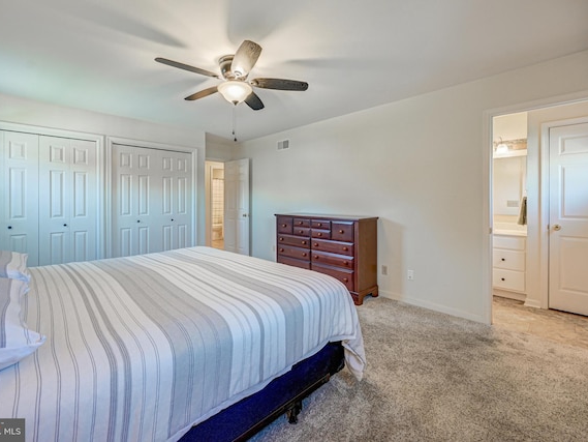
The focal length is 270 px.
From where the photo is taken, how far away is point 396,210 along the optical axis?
3494 mm

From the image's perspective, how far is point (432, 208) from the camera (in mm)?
3203

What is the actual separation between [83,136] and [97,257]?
1.65 metres

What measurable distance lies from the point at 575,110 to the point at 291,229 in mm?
3454

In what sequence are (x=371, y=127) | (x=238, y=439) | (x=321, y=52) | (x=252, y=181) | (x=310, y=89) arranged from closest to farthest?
1. (x=238, y=439)
2. (x=321, y=52)
3. (x=310, y=89)
4. (x=371, y=127)
5. (x=252, y=181)

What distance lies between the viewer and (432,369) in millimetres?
2042

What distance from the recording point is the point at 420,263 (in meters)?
3.31

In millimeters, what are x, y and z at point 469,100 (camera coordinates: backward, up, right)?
(-2914, 1242, 1811)

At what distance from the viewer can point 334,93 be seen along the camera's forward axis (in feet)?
10.3

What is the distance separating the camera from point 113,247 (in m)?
3.86

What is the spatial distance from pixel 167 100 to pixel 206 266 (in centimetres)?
237

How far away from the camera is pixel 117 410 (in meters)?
0.83

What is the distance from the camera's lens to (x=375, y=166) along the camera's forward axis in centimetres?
366

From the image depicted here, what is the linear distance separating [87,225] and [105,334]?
339 cm

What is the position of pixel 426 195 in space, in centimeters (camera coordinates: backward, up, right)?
(-325, 30, 153)

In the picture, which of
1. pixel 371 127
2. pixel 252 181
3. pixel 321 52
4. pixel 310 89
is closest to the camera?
pixel 321 52

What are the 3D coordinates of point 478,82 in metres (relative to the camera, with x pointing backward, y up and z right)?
(-2.85, 1.40, 1.86)

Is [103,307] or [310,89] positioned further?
[310,89]

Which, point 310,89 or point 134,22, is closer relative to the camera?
point 134,22

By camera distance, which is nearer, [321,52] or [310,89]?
[321,52]

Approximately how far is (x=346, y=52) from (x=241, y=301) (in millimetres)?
2131

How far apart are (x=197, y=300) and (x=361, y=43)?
2.20 meters

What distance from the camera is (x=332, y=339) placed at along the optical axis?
1.69 m
